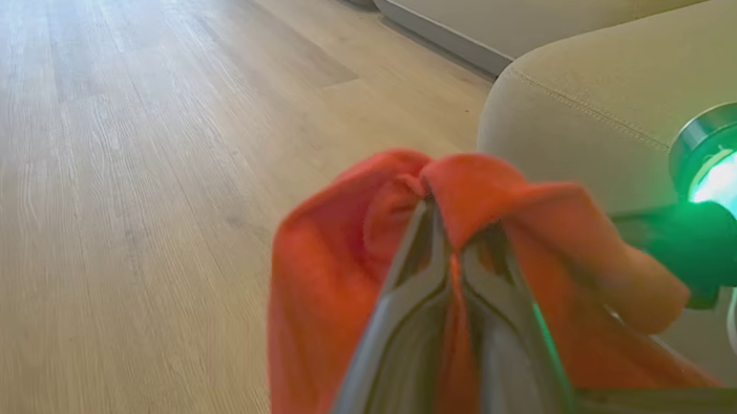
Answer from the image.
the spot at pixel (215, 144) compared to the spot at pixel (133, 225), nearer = The spot at pixel (133, 225).
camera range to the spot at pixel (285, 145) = 123 centimeters.
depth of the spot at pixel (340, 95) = 141 centimeters.
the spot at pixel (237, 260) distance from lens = 94 centimeters.
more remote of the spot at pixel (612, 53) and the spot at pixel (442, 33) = The spot at pixel (442, 33).
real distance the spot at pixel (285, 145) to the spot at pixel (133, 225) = 35 centimeters.
